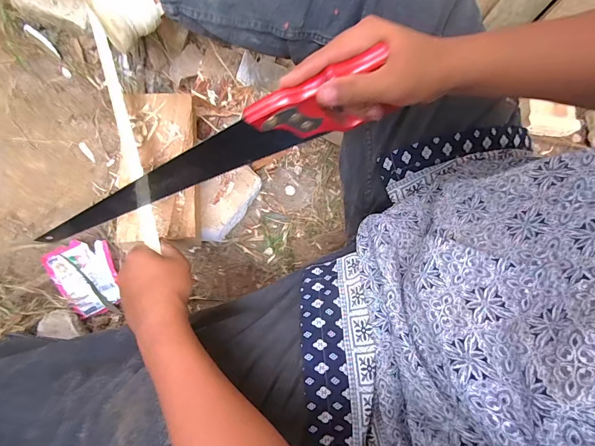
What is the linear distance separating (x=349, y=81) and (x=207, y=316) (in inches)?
12.80

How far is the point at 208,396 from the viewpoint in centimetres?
27.7

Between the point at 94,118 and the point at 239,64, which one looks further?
the point at 239,64

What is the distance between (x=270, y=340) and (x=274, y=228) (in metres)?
0.326

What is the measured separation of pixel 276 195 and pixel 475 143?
1.250 feet

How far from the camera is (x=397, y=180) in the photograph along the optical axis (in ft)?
1.469

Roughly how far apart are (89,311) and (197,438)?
1.592ft

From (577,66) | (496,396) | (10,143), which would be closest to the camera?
(496,396)

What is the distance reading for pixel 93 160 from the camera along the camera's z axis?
669 millimetres

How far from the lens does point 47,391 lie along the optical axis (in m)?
0.418

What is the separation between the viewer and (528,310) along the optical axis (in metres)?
0.247

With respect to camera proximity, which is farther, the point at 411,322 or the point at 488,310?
the point at 411,322

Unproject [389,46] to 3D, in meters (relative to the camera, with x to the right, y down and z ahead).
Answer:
(0.077, -0.148, 0.301)

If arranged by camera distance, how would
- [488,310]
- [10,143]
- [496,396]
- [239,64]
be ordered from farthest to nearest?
[239,64]
[10,143]
[488,310]
[496,396]

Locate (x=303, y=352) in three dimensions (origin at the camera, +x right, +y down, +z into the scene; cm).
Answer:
(0.6, 14.0, 36.9)

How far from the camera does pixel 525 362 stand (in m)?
0.219

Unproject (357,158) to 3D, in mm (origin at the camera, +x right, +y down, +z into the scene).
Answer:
(83, -89, 489)

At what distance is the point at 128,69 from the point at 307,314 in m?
0.686

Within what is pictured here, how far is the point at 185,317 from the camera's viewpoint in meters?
0.335

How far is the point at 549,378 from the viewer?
0.199 meters

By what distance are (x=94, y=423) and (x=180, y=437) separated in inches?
6.56

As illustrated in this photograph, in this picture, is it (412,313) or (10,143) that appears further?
(10,143)

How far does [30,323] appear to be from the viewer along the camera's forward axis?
0.565m
